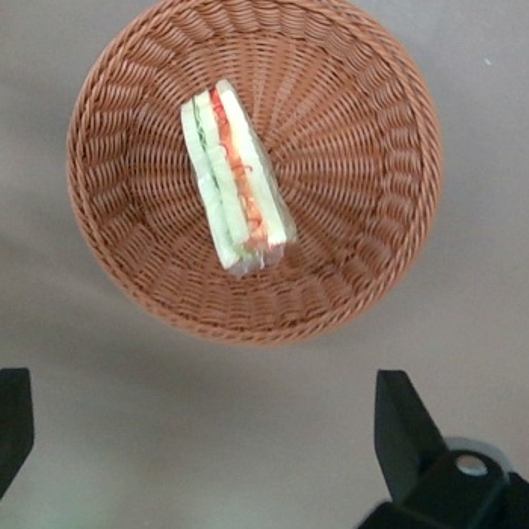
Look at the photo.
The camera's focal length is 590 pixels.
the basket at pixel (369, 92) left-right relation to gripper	right
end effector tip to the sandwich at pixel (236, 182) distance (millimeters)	261
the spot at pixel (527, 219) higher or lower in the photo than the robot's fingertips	higher
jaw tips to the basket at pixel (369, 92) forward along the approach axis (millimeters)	334
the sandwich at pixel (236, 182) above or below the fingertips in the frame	above
